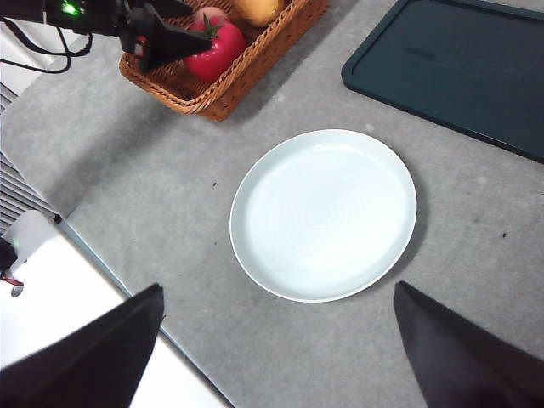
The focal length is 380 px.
Do we move right or left to line up with the white plate at 324,210? right
does the tomato at 208,64 fall within 20 cm of gripper tips nope
What is the separation between the fingertips and the dark tray at 456,63? 38.6 cm
